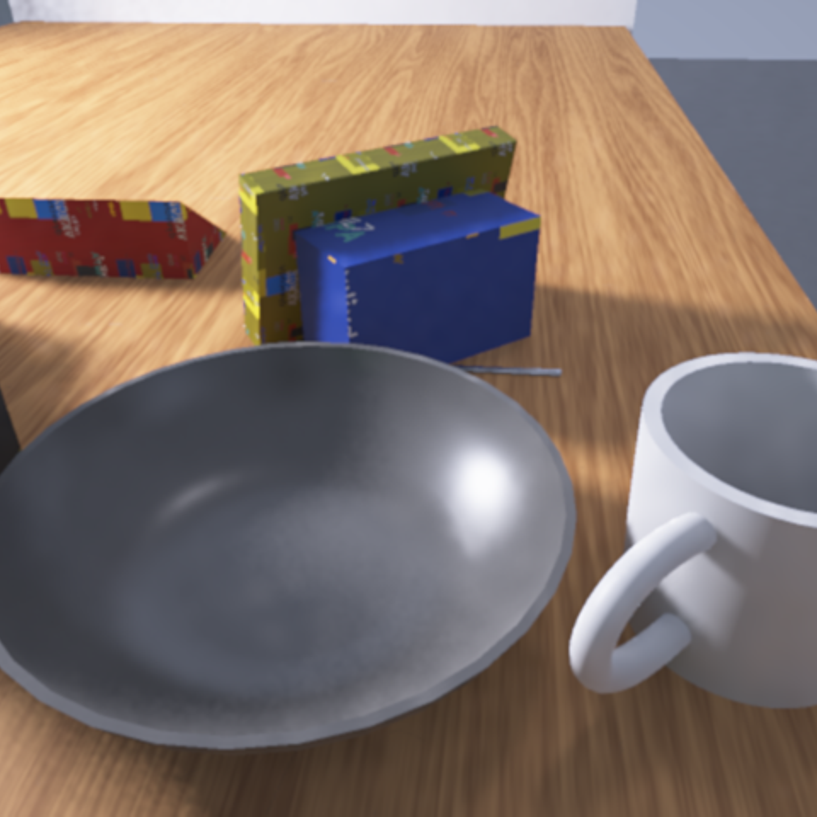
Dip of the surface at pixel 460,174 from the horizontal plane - 77°
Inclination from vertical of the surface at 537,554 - 36°
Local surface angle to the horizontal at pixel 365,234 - 0°
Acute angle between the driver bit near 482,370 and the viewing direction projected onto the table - 84°
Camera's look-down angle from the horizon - 34°
